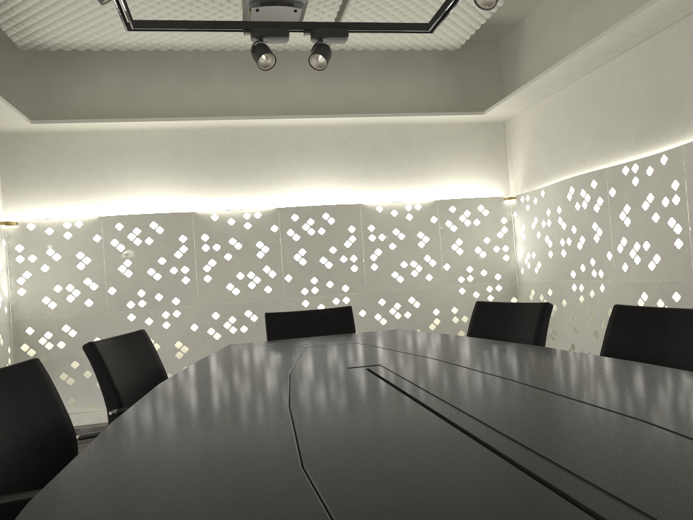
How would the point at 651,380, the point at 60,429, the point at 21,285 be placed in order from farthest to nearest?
the point at 21,285, the point at 60,429, the point at 651,380

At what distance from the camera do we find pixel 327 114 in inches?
178

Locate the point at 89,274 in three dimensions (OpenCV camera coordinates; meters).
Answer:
(-1.72, 0.10, 4.02)

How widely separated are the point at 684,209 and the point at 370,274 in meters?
2.12

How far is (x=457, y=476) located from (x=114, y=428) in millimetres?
682

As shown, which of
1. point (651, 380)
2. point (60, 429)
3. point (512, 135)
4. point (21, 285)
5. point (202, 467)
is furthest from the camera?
point (512, 135)

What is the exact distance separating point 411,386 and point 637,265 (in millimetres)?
2375

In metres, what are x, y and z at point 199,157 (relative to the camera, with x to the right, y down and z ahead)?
(-1.05, -0.74, 4.32)

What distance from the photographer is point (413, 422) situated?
101 cm

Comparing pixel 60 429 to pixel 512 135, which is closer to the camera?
pixel 60 429

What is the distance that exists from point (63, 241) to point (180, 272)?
78 centimetres

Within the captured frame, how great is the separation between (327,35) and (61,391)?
287 cm

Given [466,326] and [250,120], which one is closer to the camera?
[250,120]

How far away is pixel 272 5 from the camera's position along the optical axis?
9.77 feet

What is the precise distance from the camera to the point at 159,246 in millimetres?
4105

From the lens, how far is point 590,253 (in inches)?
144

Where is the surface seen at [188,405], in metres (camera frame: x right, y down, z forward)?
(-0.34, 0.31, 1.27)

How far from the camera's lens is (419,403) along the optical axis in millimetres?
1173

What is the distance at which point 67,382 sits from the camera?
410 cm

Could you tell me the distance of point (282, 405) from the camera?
3.96 ft

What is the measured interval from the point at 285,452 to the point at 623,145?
124 inches

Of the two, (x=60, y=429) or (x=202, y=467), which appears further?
(x=60, y=429)

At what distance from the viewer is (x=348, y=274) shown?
4362 millimetres
